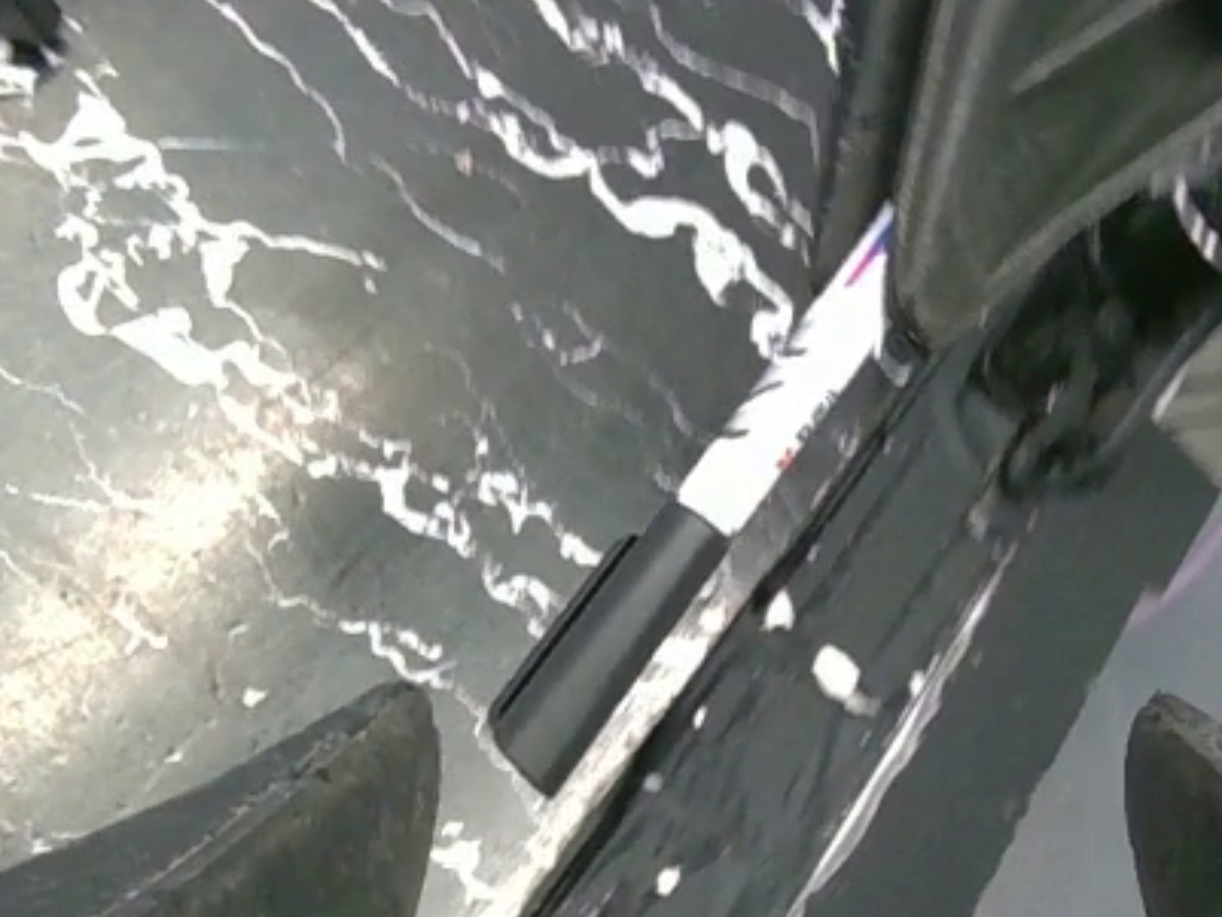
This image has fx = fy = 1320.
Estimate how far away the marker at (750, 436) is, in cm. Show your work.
Physical size ≈ 8.7 cm
Edge pixels: (515, 762), (888, 246)
Size in pixels = √((888 - 515)² + (762 - 246)²) = 637 px
Distance = focal length · physical size / size in pixels = 1320 · 8.7 / 637 = 18.0 cm
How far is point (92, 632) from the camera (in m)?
0.350
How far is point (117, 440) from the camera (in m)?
0.364
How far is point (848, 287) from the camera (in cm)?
18.5
